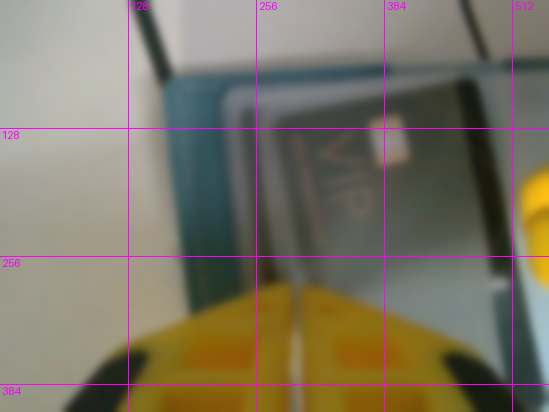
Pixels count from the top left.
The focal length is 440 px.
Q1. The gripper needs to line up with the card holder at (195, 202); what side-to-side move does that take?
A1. left: 0.8 in

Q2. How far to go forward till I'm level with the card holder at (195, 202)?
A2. 0.4 in

